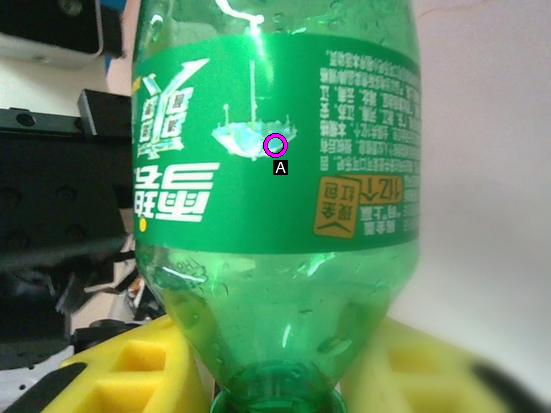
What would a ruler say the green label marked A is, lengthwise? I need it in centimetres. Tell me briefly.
It's about 5.7 cm long.
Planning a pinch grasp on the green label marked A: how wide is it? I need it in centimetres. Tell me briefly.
It measures about 3.4 cm.
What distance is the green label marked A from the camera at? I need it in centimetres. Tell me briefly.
Approximately 5.2 cm.
